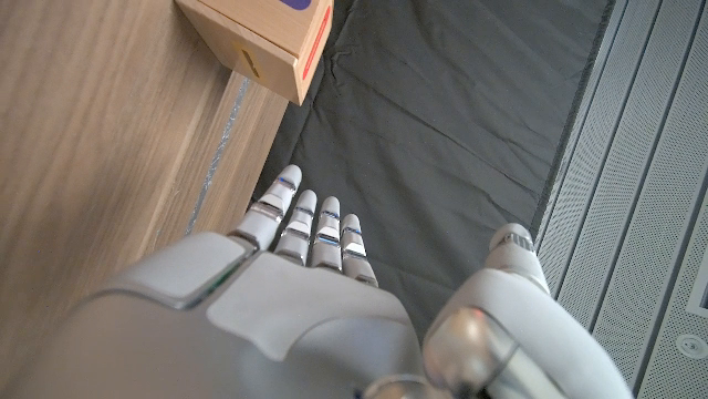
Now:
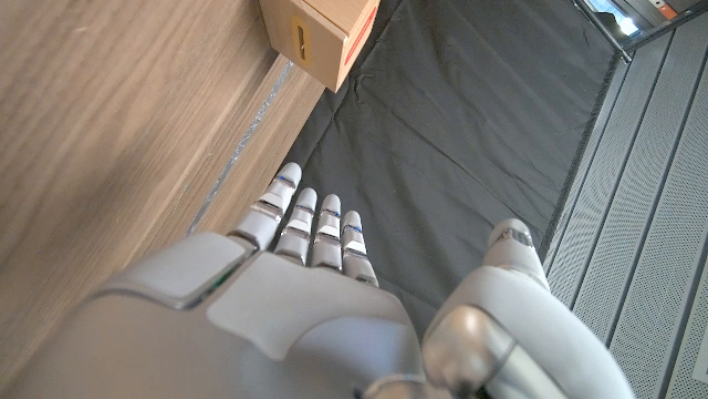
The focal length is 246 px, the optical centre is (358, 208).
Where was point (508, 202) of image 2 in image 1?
[502, 168]
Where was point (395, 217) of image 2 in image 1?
[388, 201]
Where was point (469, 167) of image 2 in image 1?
[460, 138]
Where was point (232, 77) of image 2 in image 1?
[181, 112]
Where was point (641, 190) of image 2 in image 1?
[640, 133]
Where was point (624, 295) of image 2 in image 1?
[621, 239]
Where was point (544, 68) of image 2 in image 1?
[536, 14]
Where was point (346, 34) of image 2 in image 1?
[295, 56]
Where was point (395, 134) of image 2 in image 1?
[379, 114]
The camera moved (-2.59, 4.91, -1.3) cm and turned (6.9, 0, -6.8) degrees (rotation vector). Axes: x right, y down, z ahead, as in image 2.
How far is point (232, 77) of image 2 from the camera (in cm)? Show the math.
Match in image 1: (181, 112)
Lens distortion: small, but non-square pixels can throw off triangulation
Estimated depth ≈ 24.1 cm
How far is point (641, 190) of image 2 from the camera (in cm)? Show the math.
Match in image 1: (640, 133)
Lens distortion: small
Corrected for the turn = (640, 133) rotated by (-6.9, 0, 6.8) degrees = (639, 197)
Disparity in y = 197 − 190 = 7 px, too small to triangulate
Estimated depth ≈ 133.6 cm
